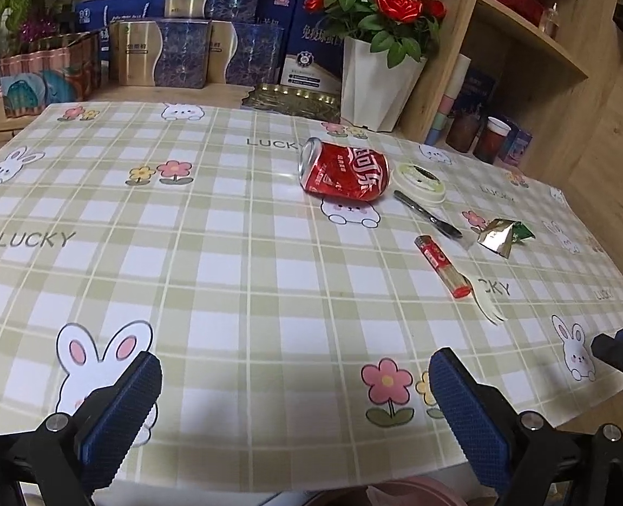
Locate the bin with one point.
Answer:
(436, 503)

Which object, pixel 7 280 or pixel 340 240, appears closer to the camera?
pixel 7 280

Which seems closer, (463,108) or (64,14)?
(64,14)

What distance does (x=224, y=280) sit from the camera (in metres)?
0.261

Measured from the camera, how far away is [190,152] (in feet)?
1.296

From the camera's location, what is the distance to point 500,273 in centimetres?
36.7

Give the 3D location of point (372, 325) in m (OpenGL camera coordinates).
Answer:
(0.050, -0.059, -0.264)

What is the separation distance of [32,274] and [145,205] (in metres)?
0.134

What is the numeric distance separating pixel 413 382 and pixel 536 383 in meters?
0.148

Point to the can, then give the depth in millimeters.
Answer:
(344,172), 363 millimeters

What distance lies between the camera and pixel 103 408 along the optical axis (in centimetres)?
6.9

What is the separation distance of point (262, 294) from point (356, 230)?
0.452 feet

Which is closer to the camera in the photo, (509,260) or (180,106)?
(509,260)

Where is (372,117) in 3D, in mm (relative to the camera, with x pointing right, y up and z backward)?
(129, 283, -651)

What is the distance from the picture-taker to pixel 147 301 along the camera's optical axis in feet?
0.746

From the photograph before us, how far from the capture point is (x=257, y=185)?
37.2cm

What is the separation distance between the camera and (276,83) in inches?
30.98

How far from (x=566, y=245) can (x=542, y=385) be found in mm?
391

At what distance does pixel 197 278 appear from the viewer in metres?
0.256
